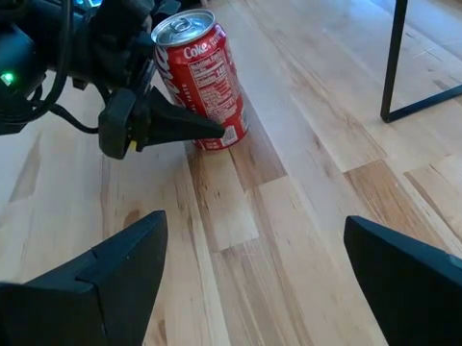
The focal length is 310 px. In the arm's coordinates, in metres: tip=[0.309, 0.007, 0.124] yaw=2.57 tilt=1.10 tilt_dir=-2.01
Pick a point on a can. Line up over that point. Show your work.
Can: at (200, 79)
Going straight down, the gripper lands at: (298, 331)
Gap right in the image ≈ -0.050 m
Gap up in the image ≈ 0.174 m
Image right, in the arm's axes = (cos(yaw), sin(yaw)) = (cos(2.57), sin(2.57)) = (-0.841, 0.541)
Image up, in the arm's axes = (-sin(yaw), cos(yaw)) = (-0.541, -0.841)
Move = gap right × image right + gap up × image up = -0.050 × (-0.841, 0.541) + 0.174 × (-0.541, -0.841) = (-0.052, -0.173) m
Target = tip + move = (0.309, 0.007) + (-0.052, -0.173) = (0.257, -0.166) m
Distance to move = √((-0.052)² + (-0.173)²) = 0.181 m
Lined up before the move (within 0.02 m)? 0.181 ≥ 0.02, so no
